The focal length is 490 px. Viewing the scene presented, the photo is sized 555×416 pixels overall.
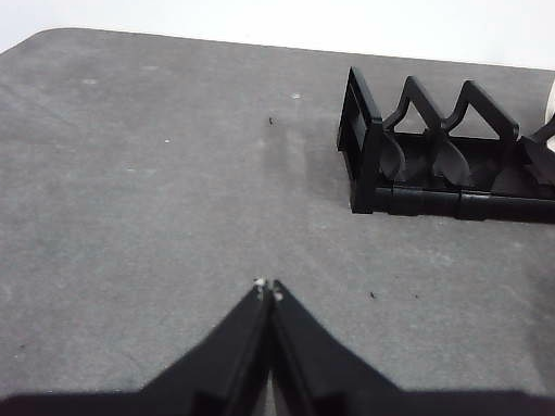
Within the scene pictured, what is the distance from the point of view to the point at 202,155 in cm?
43.5

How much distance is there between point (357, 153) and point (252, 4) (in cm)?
39.4

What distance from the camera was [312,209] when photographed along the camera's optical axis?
0.382m

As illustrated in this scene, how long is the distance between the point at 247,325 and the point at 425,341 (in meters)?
0.207

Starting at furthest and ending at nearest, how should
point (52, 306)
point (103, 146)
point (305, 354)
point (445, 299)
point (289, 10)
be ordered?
point (289, 10)
point (103, 146)
point (445, 299)
point (52, 306)
point (305, 354)

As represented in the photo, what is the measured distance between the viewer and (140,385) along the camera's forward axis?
24.4 cm

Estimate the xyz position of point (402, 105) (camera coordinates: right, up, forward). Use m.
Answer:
(0.114, 0.094, 0.453)

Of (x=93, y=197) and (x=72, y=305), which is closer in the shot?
(x=72, y=305)

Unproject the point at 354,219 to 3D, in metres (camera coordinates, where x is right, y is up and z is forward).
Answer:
(0.058, -0.009, 0.374)

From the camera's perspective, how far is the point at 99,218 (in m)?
0.348

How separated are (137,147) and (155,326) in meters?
0.211

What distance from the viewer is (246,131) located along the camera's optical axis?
1.581ft

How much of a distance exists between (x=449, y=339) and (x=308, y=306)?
0.081m

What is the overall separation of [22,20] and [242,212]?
54.5 centimetres

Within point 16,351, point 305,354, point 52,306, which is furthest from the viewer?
point 52,306

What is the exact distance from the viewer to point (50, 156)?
0.411 metres

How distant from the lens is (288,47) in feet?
2.377

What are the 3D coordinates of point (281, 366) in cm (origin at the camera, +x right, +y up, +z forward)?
(0.1, -3.2, 10.1)

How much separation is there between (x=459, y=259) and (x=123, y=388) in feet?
0.767

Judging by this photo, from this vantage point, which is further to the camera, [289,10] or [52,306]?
[289,10]

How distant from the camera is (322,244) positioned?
34.7cm

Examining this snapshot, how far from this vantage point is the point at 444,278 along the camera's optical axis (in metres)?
0.328

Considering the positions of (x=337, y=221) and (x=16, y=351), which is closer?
(x=16, y=351)
